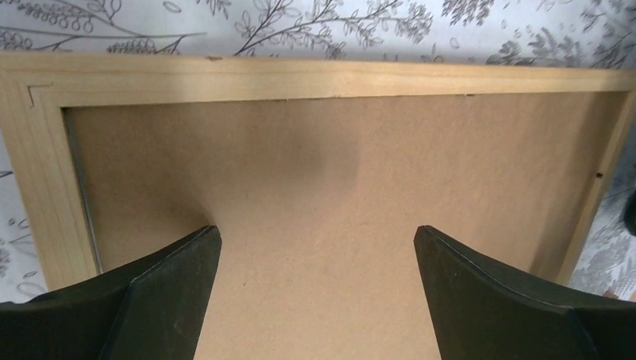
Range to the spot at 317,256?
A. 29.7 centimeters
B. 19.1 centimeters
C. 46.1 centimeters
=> B
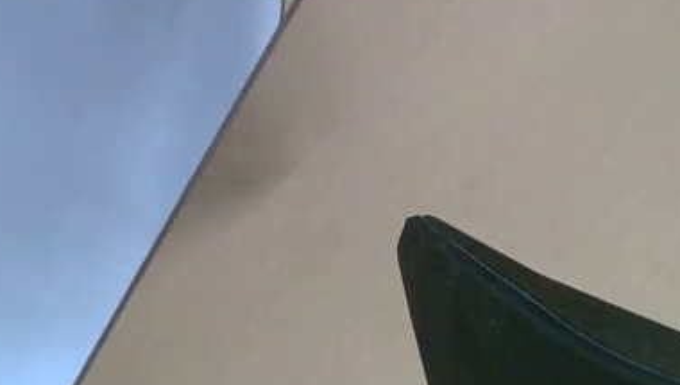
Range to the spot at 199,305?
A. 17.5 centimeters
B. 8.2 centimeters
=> A
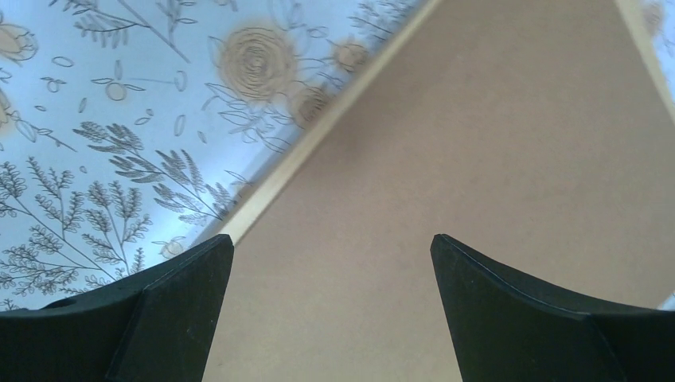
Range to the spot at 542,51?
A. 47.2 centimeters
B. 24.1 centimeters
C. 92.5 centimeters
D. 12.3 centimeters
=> B
